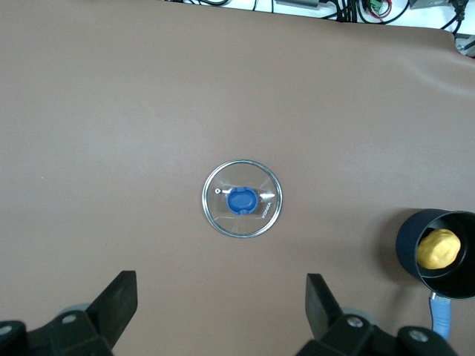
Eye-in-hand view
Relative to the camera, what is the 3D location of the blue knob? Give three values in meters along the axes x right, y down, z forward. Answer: (0.003, 0.039, 0.573)
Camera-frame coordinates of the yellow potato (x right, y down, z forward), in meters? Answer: (0.385, 0.134, 0.552)
